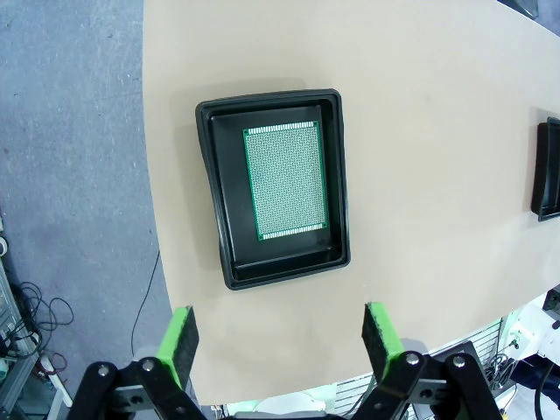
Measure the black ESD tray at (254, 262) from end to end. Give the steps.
Actual size ≈ 19.1 cm
Opposite edges: (266, 93), (291, 278)
Apparent size = √((291 − 266)² + (278 − 93)²) = 187 px
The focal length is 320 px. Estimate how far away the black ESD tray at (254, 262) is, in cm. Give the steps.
Distance from the camera = focal length × actual size ÷ apparent size = 320 × 19.1 ÷ 187 = 32.7 cm
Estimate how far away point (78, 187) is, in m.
1.051
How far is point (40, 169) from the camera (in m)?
0.988
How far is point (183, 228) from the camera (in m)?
0.320
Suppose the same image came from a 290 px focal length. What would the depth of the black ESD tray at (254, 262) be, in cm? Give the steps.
Distance from the camera = focal length × actual size ÷ apparent size = 290 × 19.1 ÷ 187 = 29.6 cm
